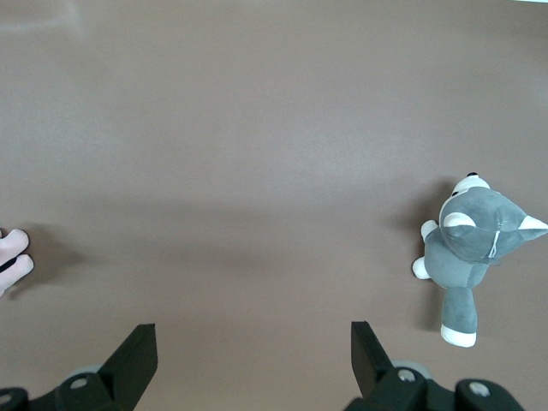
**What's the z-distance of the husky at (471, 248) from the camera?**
49.2 cm

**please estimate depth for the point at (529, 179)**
60.6 cm

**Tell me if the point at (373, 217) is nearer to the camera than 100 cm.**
yes

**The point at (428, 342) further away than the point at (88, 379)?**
yes

